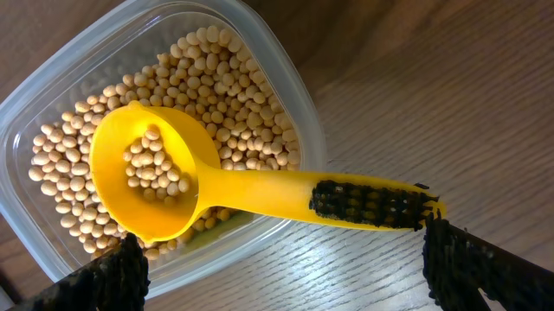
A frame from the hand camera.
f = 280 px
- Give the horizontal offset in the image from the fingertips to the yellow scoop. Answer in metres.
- Roughly 0.003 metres to the left.
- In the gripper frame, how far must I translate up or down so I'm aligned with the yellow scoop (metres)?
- Moving 0.007 metres up aligns it.
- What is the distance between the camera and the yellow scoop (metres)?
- I'd estimate 0.118 metres.
